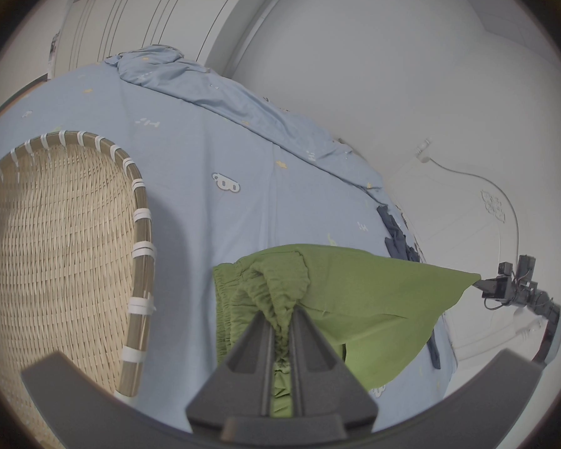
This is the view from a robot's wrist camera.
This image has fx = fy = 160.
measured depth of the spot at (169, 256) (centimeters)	14.9
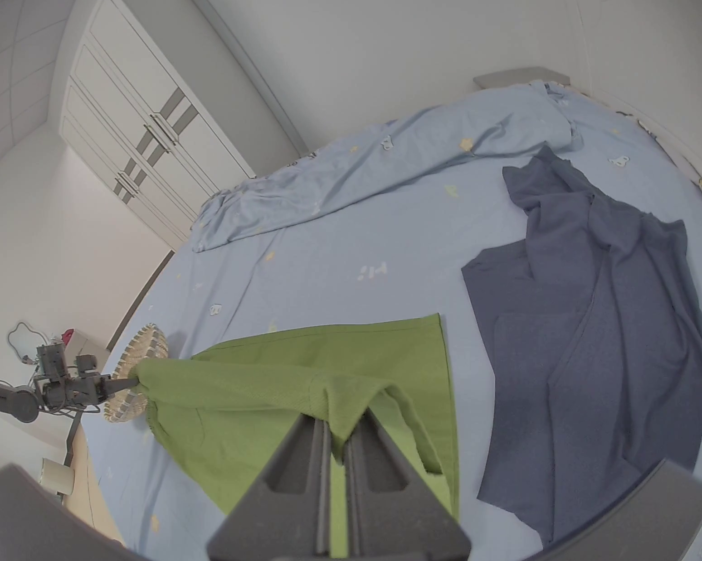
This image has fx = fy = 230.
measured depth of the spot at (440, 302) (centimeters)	29.6
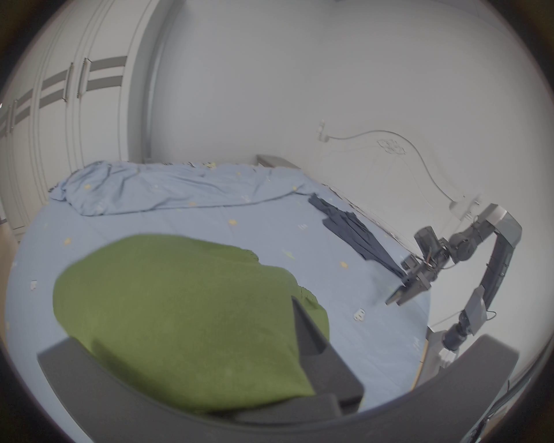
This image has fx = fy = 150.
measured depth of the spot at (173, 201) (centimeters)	50.6
